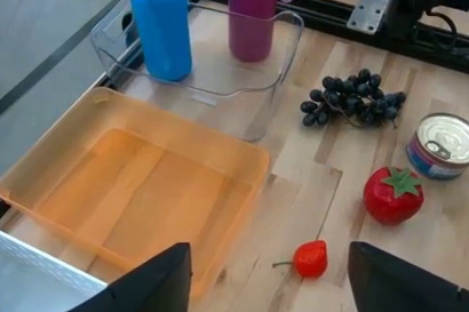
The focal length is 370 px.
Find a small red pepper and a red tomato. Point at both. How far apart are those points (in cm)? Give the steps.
Small red pepper: pixel (310, 255), depth ≈ 39.6 cm
Red tomato: pixel (391, 192), depth ≈ 41.1 cm
Difference across the image ≈ 11.5 cm
Depth difference = 41.1 - 39.6 = 1.5 cm
Total distance = √(difference across the image² + depth difference²) = √(11.5² + 1.5²) = 11.6 cm
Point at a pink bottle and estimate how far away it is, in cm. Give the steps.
Location: (244, 31)
Edges: (229, 21), (271, 21)
Span in the image = 271 - 229 = 42 px
True span ≈ 6.4 cm
Distance = focal length × true span / span in the image = 370 × 6.4 / 42 = 56.4 cm
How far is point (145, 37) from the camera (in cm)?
50.7
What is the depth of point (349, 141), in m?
0.53
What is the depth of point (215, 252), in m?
0.43
